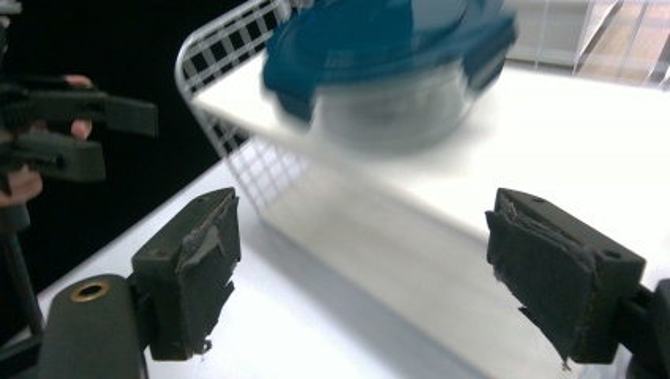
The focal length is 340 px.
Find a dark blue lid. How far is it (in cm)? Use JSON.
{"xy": [353, 41], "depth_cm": 19.5}
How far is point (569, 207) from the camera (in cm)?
16.9
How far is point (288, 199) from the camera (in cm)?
50.1
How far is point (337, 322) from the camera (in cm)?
36.8
